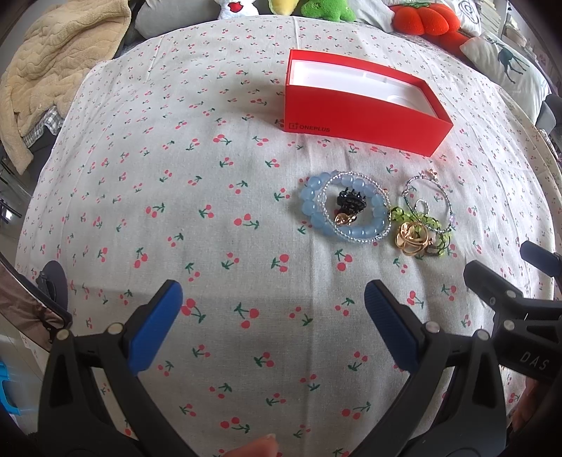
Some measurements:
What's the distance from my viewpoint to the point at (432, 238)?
The point at (432, 238) sits about 14.5 centimeters away.
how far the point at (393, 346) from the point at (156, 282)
My estimate is 15.3 centimeters.
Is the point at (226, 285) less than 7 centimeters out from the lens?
No
